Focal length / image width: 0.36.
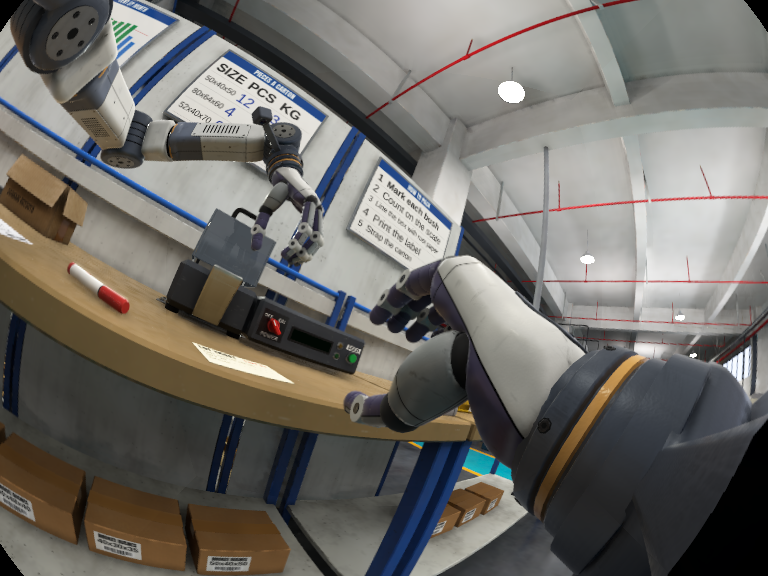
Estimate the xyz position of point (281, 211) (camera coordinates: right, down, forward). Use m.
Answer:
(-0.391, -0.292, 0.986)

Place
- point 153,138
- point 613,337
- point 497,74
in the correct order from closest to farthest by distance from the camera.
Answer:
point 153,138 < point 497,74 < point 613,337

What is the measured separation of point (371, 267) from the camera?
1263 millimetres

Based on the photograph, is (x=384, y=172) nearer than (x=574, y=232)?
Yes

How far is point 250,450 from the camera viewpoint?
0.881 m

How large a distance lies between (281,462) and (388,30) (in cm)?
475.2

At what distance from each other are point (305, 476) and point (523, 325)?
1327 millimetres

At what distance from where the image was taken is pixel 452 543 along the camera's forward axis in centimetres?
84.9

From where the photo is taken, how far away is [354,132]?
118.9cm

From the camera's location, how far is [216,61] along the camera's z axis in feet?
2.346

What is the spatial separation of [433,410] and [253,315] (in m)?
0.532

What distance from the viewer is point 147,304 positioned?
0.364m

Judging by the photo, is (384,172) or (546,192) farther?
(546,192)

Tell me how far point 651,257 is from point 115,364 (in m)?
8.376

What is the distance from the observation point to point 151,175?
0.656 metres

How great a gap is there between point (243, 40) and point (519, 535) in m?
5.883

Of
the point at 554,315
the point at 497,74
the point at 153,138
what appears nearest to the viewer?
the point at 153,138

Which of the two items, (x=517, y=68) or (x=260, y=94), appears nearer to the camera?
(x=260, y=94)

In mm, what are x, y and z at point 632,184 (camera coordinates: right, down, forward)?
(3916, -1631, 2920)

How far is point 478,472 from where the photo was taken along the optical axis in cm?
259.4

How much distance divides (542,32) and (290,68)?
337.2cm

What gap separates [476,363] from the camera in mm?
82

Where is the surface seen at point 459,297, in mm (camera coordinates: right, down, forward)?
(31, 4, 110)
